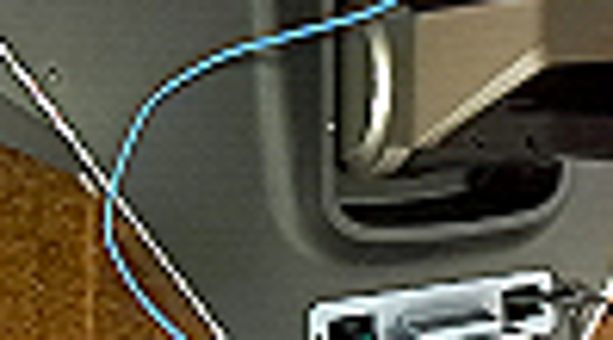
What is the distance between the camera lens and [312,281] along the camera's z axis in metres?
0.418

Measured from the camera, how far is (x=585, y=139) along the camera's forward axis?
0.261 meters

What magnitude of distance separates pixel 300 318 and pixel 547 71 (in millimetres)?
239

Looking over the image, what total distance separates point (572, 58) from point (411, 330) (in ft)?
0.805

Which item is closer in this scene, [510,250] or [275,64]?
[275,64]

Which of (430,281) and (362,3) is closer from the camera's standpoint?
(362,3)

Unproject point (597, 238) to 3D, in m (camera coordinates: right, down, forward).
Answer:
(0.250, 0.059, 0.515)

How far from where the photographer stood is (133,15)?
0.368 meters

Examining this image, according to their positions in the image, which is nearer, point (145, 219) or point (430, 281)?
point (145, 219)

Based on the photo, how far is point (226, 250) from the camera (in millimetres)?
397

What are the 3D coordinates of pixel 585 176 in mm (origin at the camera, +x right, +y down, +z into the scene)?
(236, 6, 508)

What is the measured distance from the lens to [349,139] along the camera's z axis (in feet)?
1.211

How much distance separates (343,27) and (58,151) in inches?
8.22

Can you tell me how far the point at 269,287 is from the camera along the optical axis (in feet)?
1.343

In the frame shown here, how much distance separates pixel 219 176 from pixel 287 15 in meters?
0.121

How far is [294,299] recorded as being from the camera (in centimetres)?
41.5

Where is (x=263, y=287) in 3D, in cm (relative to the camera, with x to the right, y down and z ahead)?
(-3.2, 8.6, 40.8)

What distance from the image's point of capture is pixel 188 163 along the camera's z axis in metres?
0.385

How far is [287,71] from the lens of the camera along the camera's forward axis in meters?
0.389

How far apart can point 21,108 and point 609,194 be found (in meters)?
0.483

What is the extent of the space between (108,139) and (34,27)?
0.085 m

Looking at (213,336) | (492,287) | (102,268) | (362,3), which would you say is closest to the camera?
(362,3)

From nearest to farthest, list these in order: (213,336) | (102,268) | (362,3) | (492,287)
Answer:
(362,3), (213,336), (492,287), (102,268)
